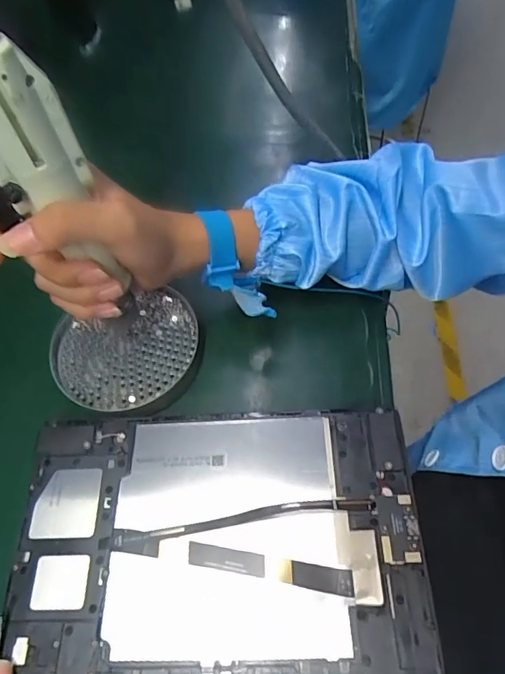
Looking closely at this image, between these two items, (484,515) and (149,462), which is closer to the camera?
(149,462)

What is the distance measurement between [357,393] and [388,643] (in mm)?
157

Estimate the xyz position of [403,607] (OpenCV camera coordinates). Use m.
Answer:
(0.082, 0.147, 0.250)

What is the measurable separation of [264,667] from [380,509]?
10.5cm

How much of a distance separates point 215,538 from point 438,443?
0.286m

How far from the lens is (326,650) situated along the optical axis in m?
0.245

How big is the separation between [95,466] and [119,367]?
82 mm

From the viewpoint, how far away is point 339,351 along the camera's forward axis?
0.364 meters

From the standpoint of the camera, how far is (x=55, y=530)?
0.285 m

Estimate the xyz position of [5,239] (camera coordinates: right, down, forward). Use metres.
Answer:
(-0.121, -0.048, 0.226)

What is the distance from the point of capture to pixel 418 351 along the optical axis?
0.977 m

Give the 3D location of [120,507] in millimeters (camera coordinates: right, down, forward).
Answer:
(-83, 107, 289)

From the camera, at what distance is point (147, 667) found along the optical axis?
0.246 metres

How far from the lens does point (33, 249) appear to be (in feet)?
0.750

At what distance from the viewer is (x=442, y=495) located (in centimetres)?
42.4

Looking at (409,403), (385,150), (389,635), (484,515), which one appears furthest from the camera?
(409,403)

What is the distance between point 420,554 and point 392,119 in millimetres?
1292

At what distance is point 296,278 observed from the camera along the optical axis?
34.8 cm

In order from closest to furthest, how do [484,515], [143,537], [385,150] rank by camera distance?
[143,537] → [385,150] → [484,515]

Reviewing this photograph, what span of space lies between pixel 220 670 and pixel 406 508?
0.134m

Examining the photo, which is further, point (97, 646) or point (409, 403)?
point (409, 403)

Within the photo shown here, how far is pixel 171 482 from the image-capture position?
11.67 inches
